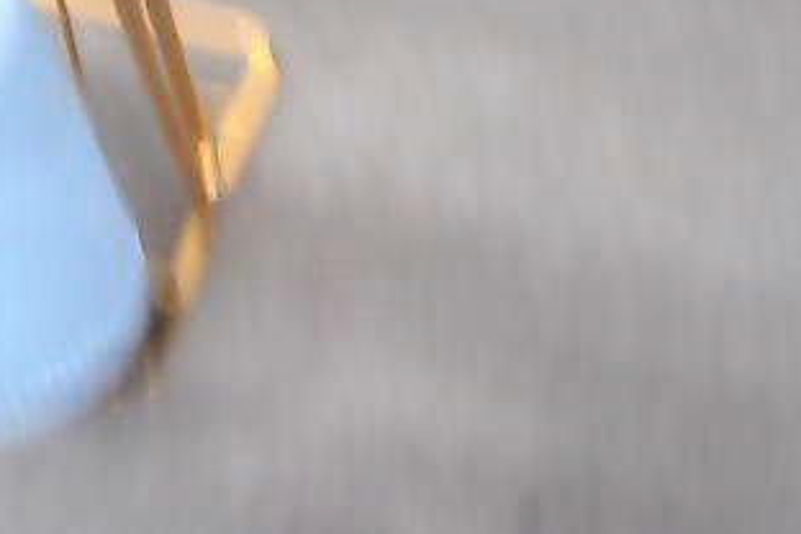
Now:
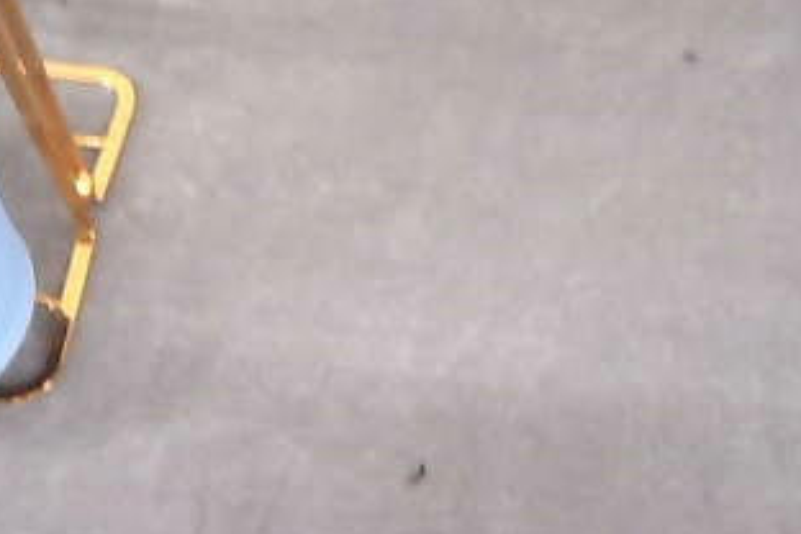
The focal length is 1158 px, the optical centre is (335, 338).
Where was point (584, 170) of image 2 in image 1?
[761, 196]
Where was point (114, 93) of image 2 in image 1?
[248, 47]
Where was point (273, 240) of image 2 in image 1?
[403, 237]
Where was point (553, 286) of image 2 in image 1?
[710, 328]
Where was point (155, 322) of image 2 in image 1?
[267, 316]
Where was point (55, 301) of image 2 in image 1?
[163, 280]
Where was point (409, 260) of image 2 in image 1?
[551, 279]
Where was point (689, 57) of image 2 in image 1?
out of view
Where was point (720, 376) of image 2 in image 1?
out of view
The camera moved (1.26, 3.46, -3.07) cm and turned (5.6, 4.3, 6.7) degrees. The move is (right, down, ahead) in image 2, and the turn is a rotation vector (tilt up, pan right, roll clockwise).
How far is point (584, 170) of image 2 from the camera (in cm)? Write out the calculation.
Match in image 1: (761, 196)
Lens distortion: small
Without the rotation = (761, 196) rotated by (-5.6, -4.3, -6.7) degrees = (649, 270)
Parallax in y = 270 - 170 = 100 px
Pixels from centre = 270 - 338 = -68 px
Depth = (focal length × move down - pixels from centre × move ahead) / parallax = (1158 × 3.46 - (-68) × (-3.07)) / 100 = (4006.68 - 208.76) / 100 = 3797.92 / 100 = 38.0 cm
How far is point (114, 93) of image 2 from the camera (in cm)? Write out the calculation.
Match in image 1: (248, 47)
Lens distortion: small
Without the rotation = (248, 47) rotated by (-5.6, -4.3, -6.7) degrees = (136, 179)
Parallax in y = 179 - 93 = 86 px
Pixels from centre = 179 - 338 = -159 px
Depth = (focal length × move down - pixels from centre × move ahead) / parallax = (1158 × 3.46 - (-159) × (-3.07)) / 86 = (4006.68 - 488.13) / 86 = 3518.55 / 86 = 40.9 cm
